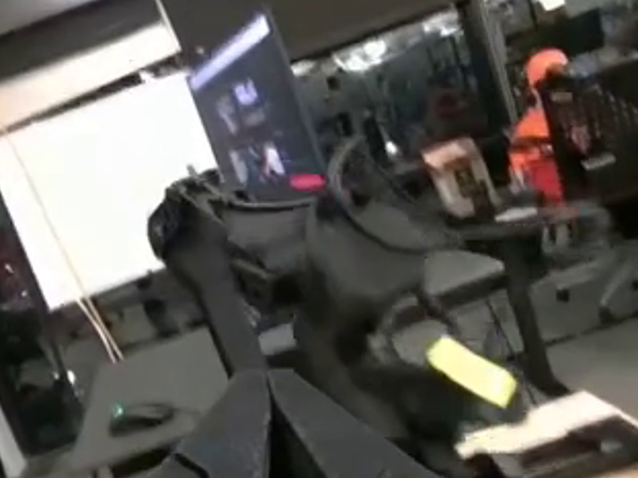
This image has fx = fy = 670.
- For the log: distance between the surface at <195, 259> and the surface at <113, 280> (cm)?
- 258.4 cm.
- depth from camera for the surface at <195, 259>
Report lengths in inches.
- 26.1 in.
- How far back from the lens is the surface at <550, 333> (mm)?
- 3260 mm.
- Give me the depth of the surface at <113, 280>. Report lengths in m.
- 3.095 m.
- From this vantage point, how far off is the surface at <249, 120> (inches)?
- 50.4 in.
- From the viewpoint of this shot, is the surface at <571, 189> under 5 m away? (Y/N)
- Y.
